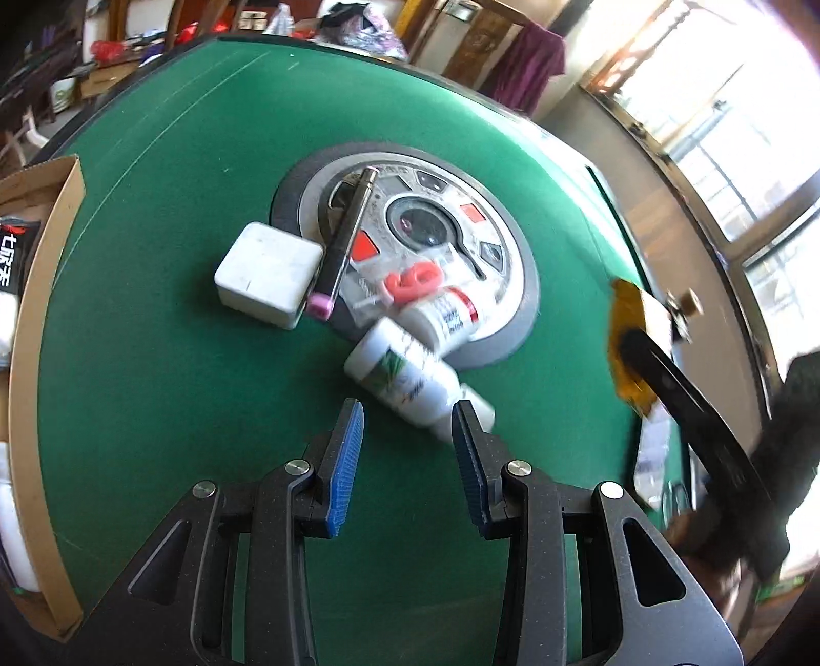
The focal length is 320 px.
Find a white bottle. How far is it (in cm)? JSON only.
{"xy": [410, 379], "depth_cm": 14.8}
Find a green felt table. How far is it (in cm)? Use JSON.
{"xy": [154, 359], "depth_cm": 12.8}
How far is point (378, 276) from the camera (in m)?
0.201
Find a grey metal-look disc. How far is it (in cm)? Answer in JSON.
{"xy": [513, 267], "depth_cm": 26.3}
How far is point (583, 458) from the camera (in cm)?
20.9
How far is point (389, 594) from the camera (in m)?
0.125
